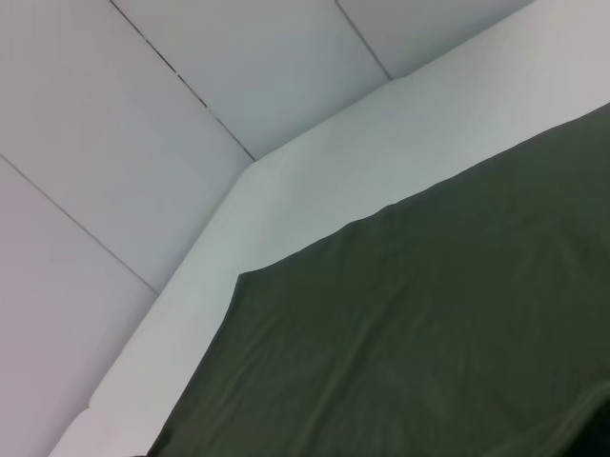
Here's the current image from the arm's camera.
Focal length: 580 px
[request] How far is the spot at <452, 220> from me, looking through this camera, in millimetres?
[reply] 543 millimetres from the camera.
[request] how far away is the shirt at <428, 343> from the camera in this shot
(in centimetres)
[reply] 44 centimetres from the camera.
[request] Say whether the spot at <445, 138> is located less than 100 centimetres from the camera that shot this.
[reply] yep
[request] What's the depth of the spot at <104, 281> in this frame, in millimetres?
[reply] I'd say 956 millimetres.
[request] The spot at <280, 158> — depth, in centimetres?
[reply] Somewhere near 111 centimetres.
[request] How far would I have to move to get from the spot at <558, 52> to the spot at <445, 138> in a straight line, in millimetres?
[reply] That's roughly 150 millimetres.
